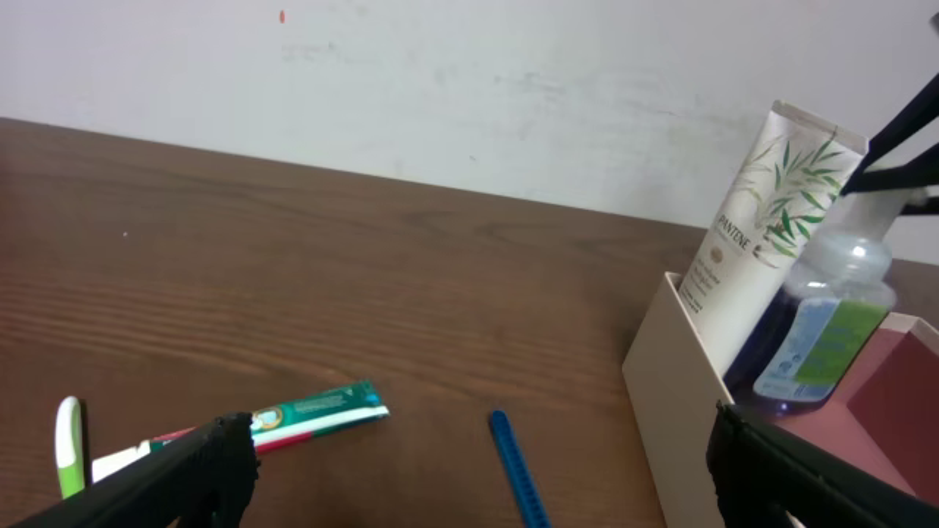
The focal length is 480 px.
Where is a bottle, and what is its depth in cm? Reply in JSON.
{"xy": [832, 302], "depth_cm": 27.1}
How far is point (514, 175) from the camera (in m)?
0.601
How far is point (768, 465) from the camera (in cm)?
7.3
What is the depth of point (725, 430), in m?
0.085
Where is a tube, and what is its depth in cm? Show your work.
Pixel: (807, 153)
Edge pixels: (695, 326), (824, 120)
Span in pixels = sqrt((824 - 695)**2 + (326 - 120)**2) = 243 px
Real span ~ 12.7 cm
Distance = focal length * real span / span in pixels = 480 * 12.7 / 243 = 25.1 cm
